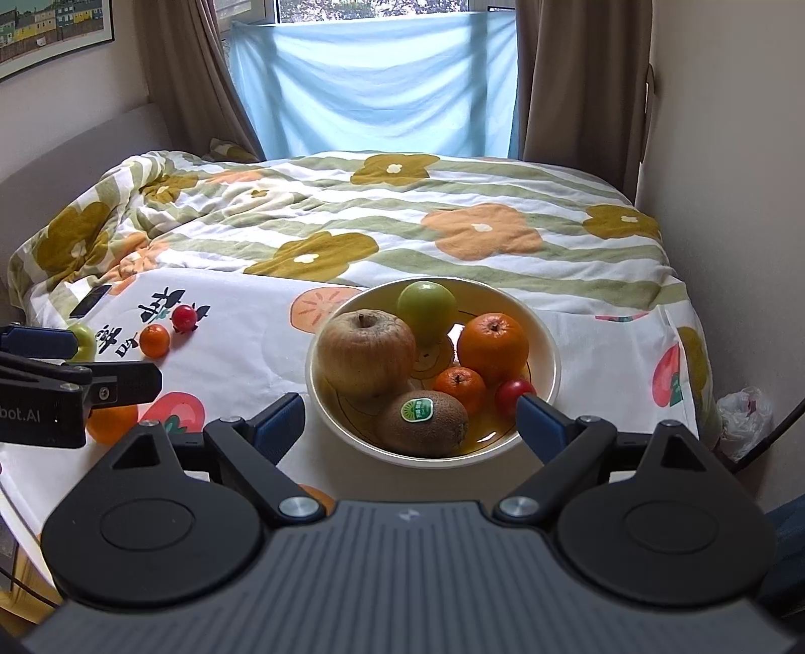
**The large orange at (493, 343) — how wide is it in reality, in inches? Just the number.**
2.2

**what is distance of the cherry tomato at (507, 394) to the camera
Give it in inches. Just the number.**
10.1

